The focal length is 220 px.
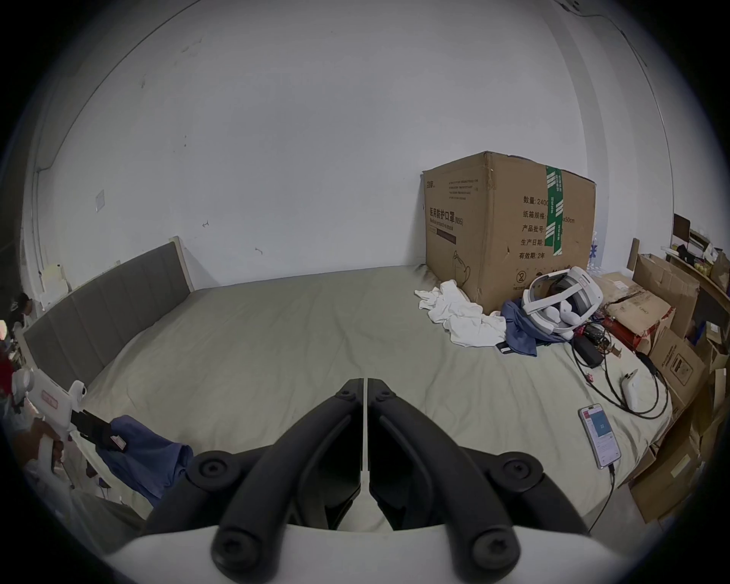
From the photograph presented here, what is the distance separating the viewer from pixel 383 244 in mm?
1134

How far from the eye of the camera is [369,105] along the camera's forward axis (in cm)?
81.8

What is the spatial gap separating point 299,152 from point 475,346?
1.13m

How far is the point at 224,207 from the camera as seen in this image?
1001 mm

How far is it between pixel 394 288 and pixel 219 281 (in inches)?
42.75

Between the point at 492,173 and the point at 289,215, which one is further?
the point at 289,215

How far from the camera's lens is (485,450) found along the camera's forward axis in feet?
0.86

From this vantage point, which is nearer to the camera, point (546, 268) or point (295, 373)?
point (295, 373)

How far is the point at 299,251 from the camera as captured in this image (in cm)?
113.3

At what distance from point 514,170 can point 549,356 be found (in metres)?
0.50

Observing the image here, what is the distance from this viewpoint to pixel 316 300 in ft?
2.74

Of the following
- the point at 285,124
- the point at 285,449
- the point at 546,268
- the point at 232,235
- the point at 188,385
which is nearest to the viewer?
the point at 285,449

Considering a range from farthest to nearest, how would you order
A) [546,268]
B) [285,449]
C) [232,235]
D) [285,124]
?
[232,235] → [285,124] → [546,268] → [285,449]

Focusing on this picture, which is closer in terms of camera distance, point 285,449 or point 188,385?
point 285,449

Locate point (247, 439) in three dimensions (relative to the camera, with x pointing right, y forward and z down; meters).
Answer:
(-0.223, 0.310, 0.278)

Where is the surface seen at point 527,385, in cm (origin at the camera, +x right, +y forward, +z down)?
(35.5, 35.9, 20.4)

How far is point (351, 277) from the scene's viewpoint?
1.05 meters

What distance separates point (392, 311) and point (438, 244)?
41.8cm

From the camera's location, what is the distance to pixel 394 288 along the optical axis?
35.19 inches

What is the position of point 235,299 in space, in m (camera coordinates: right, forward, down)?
(-0.642, 0.947, 0.031)

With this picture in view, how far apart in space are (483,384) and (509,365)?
99 mm

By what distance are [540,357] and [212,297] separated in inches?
55.90

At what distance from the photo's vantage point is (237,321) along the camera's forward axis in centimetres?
73.8
